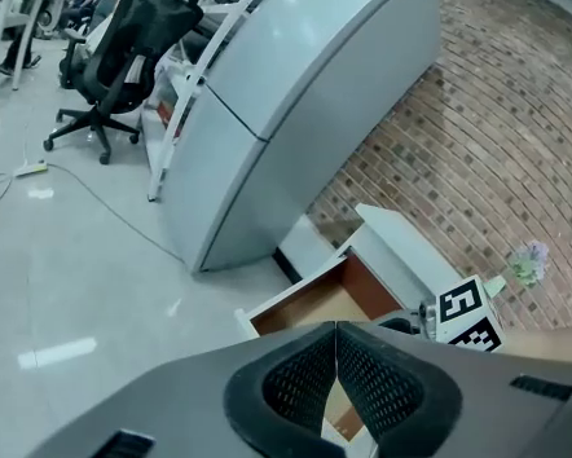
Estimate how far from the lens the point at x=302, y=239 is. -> 46.8 inches
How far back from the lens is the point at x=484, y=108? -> 20.6 inches
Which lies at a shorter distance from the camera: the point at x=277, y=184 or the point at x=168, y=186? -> the point at x=277, y=184
